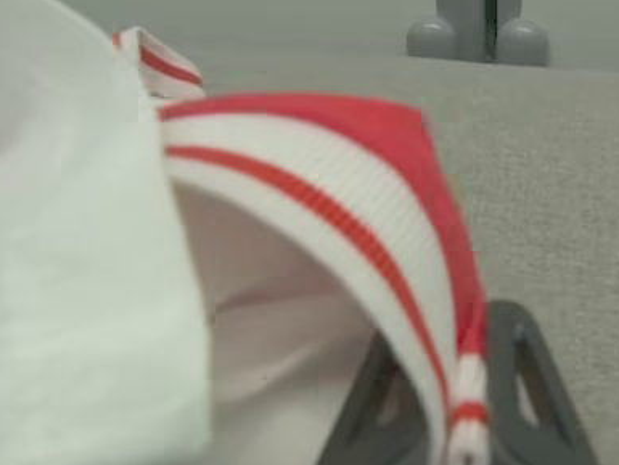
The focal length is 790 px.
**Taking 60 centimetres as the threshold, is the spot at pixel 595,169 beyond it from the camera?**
Nope

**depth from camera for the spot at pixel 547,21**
56.4 centimetres

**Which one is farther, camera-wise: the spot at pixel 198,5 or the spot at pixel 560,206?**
The spot at pixel 198,5

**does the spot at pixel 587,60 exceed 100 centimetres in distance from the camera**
Nope

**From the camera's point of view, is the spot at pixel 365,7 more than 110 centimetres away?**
Nope

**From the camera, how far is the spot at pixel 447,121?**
27.3 centimetres

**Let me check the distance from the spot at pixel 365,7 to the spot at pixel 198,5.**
13.7 centimetres

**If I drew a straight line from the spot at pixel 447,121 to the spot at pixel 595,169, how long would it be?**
5.7 centimetres

